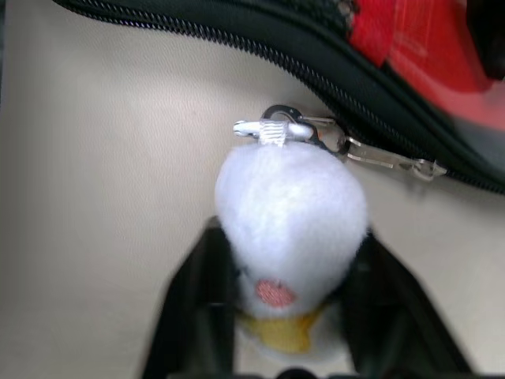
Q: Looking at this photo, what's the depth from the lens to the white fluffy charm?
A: 6.6 cm
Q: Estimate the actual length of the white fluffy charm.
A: 6.0 cm
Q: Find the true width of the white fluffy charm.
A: 3.2 cm
